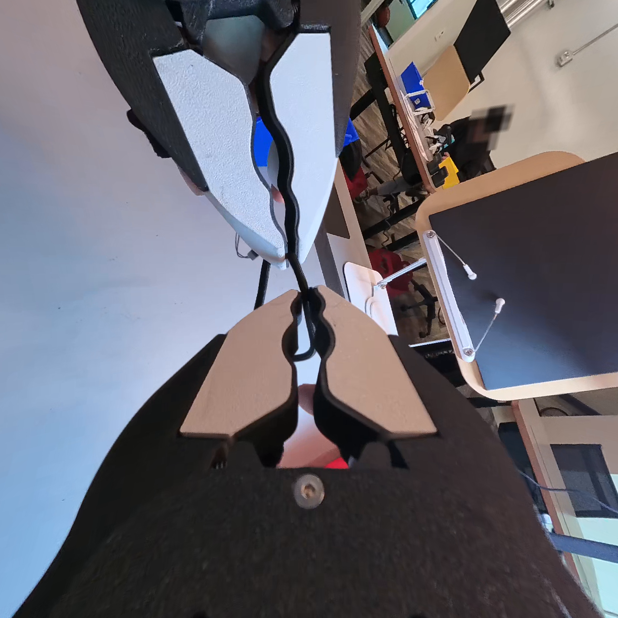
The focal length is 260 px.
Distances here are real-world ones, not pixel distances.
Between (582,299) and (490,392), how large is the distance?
17.5 centimetres

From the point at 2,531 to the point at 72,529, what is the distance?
7.14 inches

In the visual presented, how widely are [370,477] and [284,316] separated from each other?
65mm

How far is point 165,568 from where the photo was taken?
0.041 m

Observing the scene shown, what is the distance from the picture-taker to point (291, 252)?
13.5 cm

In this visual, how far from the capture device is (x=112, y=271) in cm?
22.2

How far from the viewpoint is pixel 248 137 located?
102 millimetres

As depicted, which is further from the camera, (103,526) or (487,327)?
(487,327)

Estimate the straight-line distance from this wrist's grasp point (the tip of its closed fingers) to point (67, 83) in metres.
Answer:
0.314

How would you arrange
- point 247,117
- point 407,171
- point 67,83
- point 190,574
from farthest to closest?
point 407,171 → point 67,83 → point 247,117 → point 190,574

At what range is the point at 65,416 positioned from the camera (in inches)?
6.97

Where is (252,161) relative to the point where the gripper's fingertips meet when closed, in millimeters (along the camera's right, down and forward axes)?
(-23, -52, -37)

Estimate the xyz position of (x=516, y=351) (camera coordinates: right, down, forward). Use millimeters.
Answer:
(296, 61, 370)

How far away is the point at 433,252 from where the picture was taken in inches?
16.11

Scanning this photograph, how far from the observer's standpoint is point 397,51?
154.55 inches

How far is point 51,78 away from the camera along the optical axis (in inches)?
9.09

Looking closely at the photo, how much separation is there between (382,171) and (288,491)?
3.959 m

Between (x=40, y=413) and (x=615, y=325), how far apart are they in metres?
0.602

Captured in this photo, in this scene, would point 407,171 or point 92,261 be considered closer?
point 92,261

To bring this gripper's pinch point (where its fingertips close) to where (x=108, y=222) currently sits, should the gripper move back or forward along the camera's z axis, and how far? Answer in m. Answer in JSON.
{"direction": "forward", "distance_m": 0.087}

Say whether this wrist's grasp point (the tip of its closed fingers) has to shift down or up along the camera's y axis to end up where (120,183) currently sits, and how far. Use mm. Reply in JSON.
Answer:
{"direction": "up", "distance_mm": 111}

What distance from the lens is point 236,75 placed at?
0.302 feet

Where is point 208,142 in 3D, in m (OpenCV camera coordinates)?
(-0.038, -0.063, 0.098)

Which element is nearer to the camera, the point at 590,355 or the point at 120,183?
the point at 120,183

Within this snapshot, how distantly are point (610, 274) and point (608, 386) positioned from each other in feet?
0.486

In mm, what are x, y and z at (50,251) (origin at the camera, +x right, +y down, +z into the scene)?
(-196, -43, 196)

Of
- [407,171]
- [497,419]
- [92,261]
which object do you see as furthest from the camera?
[497,419]
